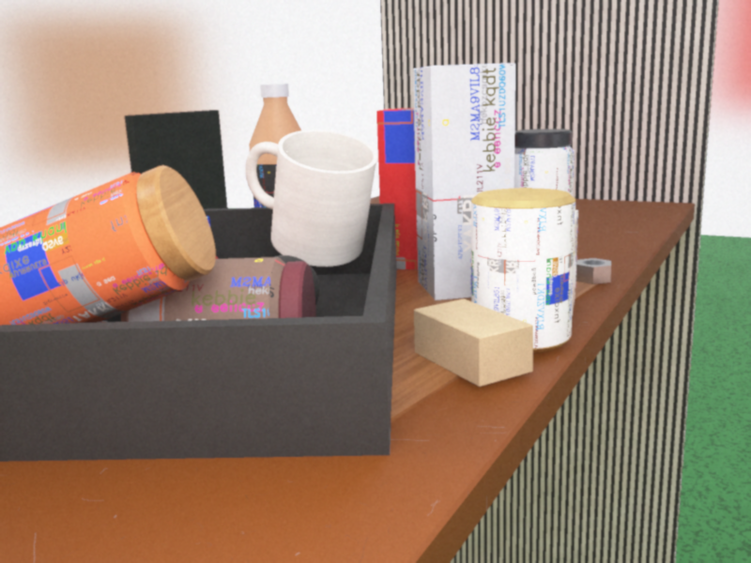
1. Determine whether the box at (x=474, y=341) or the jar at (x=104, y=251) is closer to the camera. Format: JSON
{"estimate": "jar"}
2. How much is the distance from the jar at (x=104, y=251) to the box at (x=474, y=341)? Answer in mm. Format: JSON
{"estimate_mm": 227}
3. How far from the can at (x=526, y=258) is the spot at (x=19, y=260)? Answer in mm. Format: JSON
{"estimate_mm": 317}
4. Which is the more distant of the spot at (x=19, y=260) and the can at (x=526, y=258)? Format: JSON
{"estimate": "can at (x=526, y=258)"}
